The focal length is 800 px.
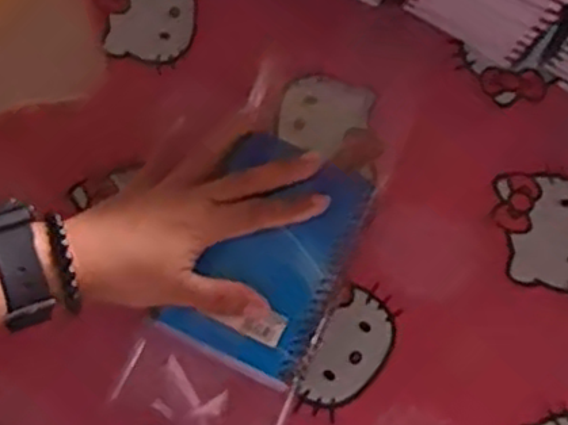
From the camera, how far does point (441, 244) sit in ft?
1.773

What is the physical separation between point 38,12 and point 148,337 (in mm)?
247

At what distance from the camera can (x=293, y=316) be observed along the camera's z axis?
1.521 feet

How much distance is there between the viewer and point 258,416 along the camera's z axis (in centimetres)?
49.9

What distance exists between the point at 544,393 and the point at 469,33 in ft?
0.808

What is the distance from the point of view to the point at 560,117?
563 millimetres

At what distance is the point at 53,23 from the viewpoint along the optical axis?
55.7cm

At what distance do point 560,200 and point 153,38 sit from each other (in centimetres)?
30.3

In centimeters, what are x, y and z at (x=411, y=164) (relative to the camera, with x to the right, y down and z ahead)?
(8.7, -3.4, 55.4)

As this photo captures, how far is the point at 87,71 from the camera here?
55.5 cm

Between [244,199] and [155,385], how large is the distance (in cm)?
12.9

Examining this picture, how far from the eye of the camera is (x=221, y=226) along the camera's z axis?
0.460m

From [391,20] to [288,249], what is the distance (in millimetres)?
212

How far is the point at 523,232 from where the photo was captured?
542mm

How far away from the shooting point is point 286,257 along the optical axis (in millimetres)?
469

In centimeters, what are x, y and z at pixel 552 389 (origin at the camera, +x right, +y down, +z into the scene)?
(16.7, 11.0, 51.4)

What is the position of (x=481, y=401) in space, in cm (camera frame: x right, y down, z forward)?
(12.2, 11.7, 50.7)

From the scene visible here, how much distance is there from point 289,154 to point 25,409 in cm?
22.6
